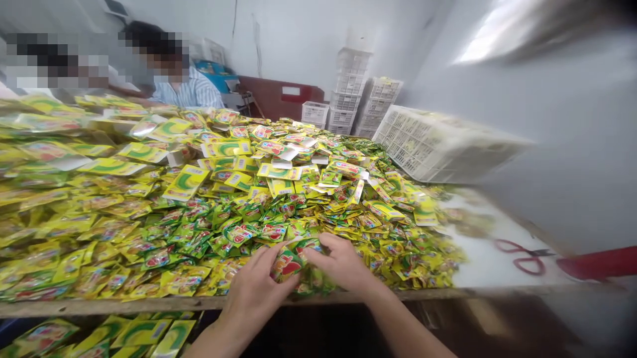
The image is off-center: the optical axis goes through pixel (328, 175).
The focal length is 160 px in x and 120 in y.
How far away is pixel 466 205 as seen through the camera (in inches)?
27.22

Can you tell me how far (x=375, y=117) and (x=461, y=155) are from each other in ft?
7.919

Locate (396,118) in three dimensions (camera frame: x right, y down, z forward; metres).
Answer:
(0.382, -0.425, 0.883)

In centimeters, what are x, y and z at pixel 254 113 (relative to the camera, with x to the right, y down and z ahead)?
(-156.0, -173.3, 329.7)

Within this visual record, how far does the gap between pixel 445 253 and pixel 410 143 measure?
0.622 metres

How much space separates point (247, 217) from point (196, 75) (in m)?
1.298

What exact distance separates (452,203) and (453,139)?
0.368 meters

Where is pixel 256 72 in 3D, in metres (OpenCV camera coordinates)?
(-1.255, -2.396, 2.733)

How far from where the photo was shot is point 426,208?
501 millimetres

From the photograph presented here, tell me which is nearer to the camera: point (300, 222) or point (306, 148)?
point (300, 222)

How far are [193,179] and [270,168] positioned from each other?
0.203m

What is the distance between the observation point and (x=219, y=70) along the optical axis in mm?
2367

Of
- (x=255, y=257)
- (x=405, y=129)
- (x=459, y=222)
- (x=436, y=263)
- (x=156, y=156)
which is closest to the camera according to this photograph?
(x=255, y=257)

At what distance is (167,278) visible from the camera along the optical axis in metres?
0.326

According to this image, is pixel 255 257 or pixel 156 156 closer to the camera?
pixel 255 257

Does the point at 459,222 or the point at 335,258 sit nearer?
the point at 335,258

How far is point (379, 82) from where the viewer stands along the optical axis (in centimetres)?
220.8

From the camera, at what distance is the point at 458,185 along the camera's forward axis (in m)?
0.833

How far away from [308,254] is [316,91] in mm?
3677

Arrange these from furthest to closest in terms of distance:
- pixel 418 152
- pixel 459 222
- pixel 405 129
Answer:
1. pixel 405 129
2. pixel 418 152
3. pixel 459 222

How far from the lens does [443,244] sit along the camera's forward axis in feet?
1.558

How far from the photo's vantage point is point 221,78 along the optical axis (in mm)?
2392

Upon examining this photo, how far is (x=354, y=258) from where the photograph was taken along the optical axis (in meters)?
0.249
